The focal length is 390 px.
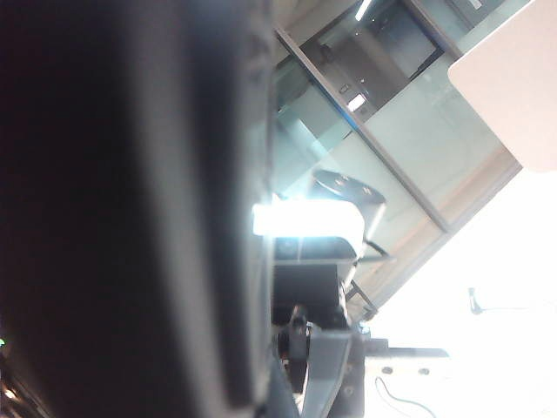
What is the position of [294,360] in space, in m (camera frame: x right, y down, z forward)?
(0.006, 0.081, 0.210)

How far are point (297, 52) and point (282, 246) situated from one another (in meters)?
3.220

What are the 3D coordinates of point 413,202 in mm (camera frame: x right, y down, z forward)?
(1065, -43, 3236)

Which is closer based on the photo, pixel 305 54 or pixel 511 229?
pixel 511 229

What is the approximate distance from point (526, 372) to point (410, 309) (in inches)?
14.46

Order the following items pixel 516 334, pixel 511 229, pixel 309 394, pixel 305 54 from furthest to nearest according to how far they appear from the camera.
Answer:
pixel 305 54, pixel 511 229, pixel 516 334, pixel 309 394

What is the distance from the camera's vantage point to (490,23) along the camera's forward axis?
330.6 cm

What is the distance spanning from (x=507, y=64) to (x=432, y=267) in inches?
18.45

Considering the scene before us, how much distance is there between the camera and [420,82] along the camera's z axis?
3.269 metres

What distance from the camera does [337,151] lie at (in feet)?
10.485

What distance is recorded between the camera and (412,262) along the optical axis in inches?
126.62

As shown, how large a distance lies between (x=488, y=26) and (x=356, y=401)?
3.873m

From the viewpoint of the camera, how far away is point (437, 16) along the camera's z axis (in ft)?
10.803

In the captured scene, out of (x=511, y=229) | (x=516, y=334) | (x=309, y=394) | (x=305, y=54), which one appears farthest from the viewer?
(x=305, y=54)

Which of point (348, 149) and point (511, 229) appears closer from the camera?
point (511, 229)

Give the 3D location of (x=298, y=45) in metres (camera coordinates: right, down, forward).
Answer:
(0.117, -1.300, 3.186)

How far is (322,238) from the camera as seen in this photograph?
18.9 centimetres

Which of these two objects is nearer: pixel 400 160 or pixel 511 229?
pixel 511 229

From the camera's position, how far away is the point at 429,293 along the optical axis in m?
0.856

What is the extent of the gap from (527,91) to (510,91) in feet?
0.115

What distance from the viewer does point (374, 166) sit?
126.89 inches

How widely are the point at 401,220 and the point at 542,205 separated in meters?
2.449

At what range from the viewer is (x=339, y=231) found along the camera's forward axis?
188 millimetres
